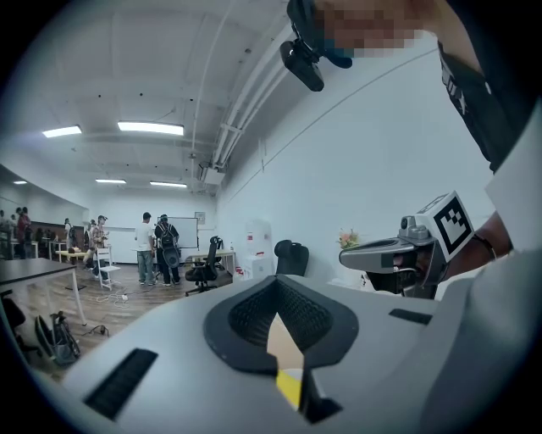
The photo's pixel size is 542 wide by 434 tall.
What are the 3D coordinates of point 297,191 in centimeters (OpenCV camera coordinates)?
(23.5, -20.0, 119.3)

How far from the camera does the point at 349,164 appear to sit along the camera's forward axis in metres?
0.780

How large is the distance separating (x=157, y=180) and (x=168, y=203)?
30.75 inches

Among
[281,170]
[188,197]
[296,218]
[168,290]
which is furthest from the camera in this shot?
[188,197]

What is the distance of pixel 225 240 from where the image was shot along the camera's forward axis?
3223 millimetres

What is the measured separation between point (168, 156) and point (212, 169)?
126.4cm

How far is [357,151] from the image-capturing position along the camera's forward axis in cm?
72.3

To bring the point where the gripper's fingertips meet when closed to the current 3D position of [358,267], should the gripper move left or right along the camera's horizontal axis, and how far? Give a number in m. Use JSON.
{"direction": "right", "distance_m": 0.105}

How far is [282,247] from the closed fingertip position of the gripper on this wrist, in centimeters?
101.3

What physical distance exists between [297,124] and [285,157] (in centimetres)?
38.3

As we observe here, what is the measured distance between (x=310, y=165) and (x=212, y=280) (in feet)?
7.222

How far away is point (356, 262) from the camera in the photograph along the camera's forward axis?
146mm

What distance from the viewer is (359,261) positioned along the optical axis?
0.143 meters

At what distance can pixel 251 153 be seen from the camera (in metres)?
2.077

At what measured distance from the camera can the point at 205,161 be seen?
2718 millimetres

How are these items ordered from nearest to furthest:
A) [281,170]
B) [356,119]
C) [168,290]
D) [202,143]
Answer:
1. [356,119]
2. [281,170]
3. [168,290]
4. [202,143]

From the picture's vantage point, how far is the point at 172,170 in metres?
2.975

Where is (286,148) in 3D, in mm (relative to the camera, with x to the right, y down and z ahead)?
(152, -707, 1334)

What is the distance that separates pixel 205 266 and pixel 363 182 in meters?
2.308

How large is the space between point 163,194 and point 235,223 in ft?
9.342

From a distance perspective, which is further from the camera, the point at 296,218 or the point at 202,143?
the point at 202,143

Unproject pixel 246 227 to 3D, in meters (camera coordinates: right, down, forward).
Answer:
(-0.343, 0.197, 1.589)

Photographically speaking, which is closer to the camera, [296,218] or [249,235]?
[296,218]

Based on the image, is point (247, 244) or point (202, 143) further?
point (202, 143)

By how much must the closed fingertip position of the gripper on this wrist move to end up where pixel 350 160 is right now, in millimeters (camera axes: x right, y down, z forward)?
(528, -411, 664)

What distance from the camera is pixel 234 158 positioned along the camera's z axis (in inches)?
112.00

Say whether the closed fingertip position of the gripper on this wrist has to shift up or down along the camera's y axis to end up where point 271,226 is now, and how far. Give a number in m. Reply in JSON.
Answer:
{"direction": "down", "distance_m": 0.125}
